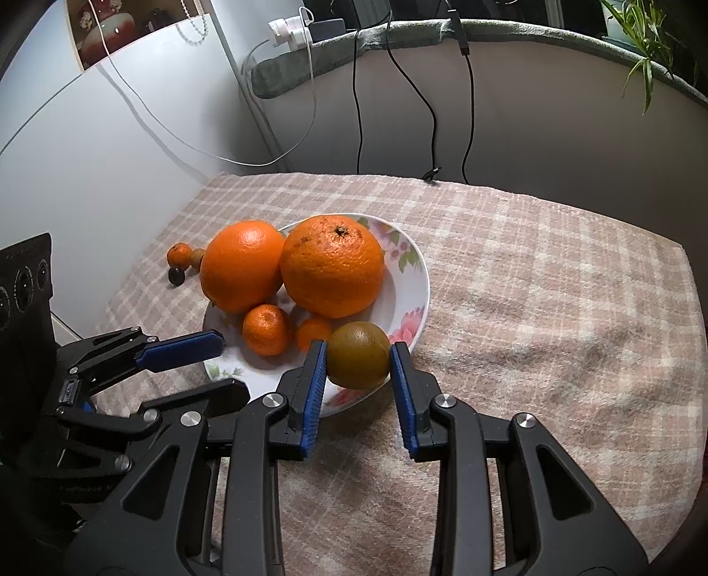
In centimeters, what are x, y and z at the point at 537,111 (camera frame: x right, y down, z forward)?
(24.0, -22.2, 24.9)

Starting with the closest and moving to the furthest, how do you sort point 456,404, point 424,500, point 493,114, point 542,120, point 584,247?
1. point 456,404
2. point 424,500
3. point 584,247
4. point 542,120
5. point 493,114

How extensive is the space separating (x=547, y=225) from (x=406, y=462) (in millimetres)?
232

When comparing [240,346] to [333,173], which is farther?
[333,173]

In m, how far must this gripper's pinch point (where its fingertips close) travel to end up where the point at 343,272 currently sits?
0.053

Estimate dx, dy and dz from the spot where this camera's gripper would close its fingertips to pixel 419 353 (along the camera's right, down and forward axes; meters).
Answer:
(0.040, 0.011, 0.041)

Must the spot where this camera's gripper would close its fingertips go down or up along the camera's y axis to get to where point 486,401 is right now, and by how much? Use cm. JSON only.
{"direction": "down", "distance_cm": 3.6}

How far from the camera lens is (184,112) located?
39.0cm

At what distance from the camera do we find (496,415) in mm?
130

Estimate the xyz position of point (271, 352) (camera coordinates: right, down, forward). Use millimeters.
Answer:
(-58, 49, 177)

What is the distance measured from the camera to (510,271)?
0.625ft

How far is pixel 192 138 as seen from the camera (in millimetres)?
429

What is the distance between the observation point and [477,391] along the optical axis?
143mm

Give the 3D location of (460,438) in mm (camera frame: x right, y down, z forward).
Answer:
(28, 43, 61)

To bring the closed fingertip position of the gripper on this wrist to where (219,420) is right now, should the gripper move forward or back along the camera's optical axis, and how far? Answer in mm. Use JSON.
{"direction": "back", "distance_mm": 59}

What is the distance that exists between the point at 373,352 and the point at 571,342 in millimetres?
139

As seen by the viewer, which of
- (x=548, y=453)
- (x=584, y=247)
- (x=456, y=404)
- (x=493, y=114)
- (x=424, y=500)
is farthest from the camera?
(x=493, y=114)

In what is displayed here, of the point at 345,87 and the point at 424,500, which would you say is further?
the point at 345,87

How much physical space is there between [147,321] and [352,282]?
0.286 m

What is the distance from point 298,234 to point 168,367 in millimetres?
121

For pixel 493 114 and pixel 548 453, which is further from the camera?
pixel 493 114

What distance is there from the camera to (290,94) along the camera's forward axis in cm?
43.5

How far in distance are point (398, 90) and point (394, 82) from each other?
15 mm

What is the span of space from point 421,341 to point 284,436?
12.7cm

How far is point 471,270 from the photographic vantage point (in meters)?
0.203

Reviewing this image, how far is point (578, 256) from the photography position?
0.178 meters

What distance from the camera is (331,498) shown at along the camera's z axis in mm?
120
